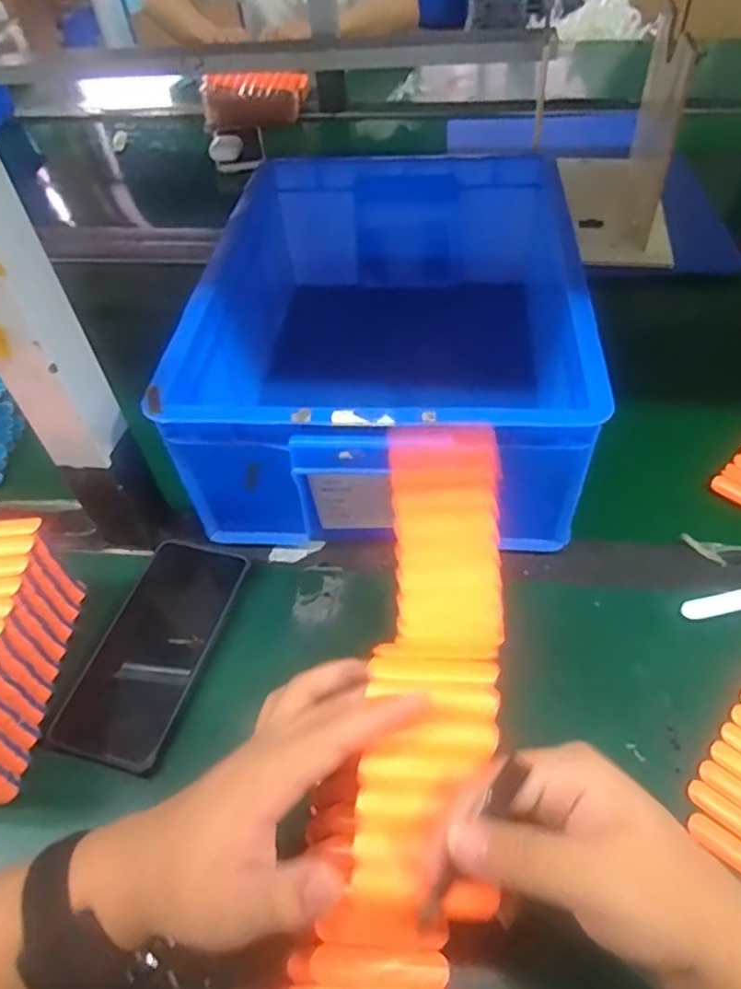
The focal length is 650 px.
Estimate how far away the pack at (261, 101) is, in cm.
112.2
